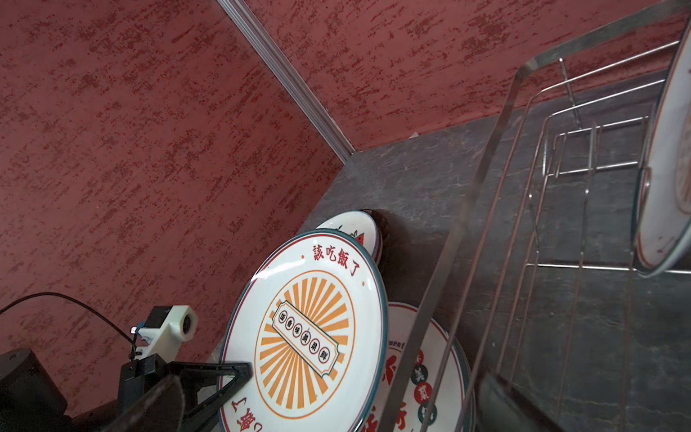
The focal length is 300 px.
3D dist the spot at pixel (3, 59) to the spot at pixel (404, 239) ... 697 mm
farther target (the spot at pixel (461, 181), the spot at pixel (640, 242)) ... the spot at pixel (461, 181)
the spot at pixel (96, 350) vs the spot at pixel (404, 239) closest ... the spot at pixel (404, 239)
